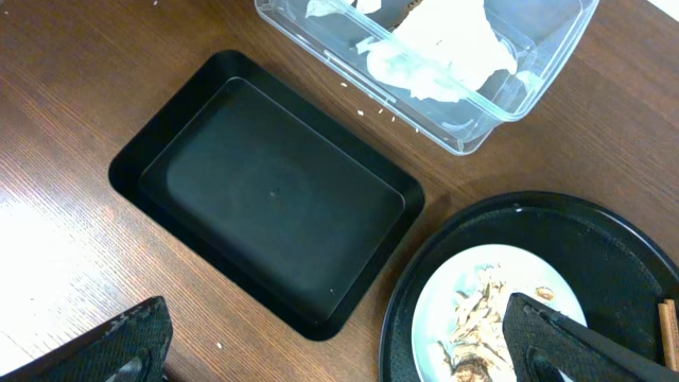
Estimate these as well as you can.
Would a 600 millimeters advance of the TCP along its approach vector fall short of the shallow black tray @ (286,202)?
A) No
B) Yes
A) No
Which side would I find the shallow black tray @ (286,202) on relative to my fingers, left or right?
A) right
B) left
B) left
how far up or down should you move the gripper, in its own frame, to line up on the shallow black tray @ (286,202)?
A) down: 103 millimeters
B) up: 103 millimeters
A) down: 103 millimeters
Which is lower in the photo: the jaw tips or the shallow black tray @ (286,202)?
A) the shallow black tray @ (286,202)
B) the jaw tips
B) the jaw tips
